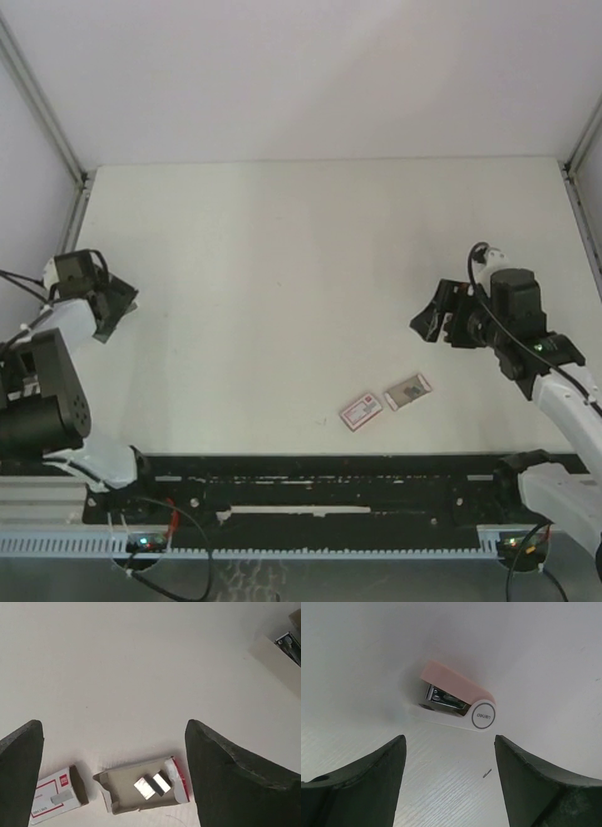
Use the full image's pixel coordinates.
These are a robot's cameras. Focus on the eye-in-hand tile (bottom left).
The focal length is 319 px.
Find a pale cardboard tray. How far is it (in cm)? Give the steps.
Position in the image: (119, 793)
Edge pixels: (139, 761), (147, 808)
Span in the image = √((147 − 139)² + (808 − 761)²) = 48 px
Actual span ≈ 4.2 cm
Depth = focal length × actual span / span in the image = 319 × 4.2 / 48 = 27.9 cm
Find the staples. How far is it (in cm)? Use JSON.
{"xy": [149, 785], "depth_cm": 26.9}
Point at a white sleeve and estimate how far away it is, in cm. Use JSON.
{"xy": [59, 797], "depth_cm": 29.7}
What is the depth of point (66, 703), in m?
0.311
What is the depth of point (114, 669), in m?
0.285
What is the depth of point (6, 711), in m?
0.348
